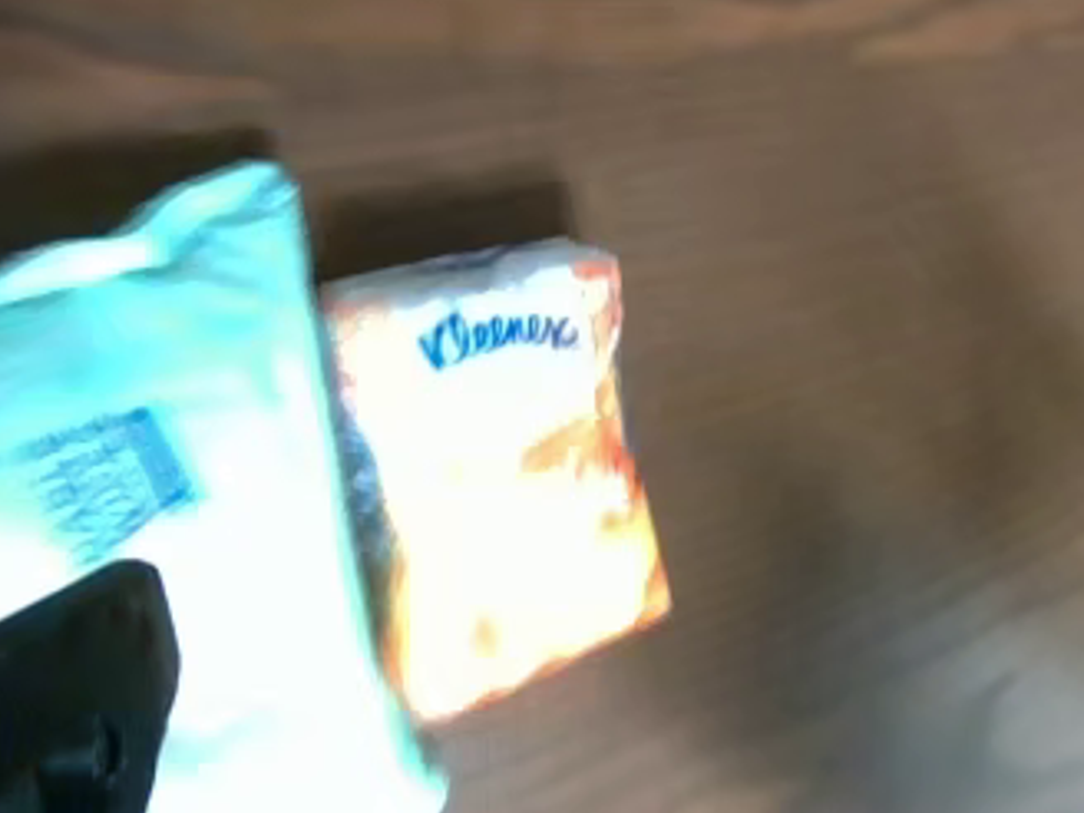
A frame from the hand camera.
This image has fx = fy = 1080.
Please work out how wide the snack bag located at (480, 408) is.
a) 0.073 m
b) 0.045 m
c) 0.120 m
b) 0.045 m
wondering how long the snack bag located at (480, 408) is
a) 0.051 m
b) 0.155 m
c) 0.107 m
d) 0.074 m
d) 0.074 m
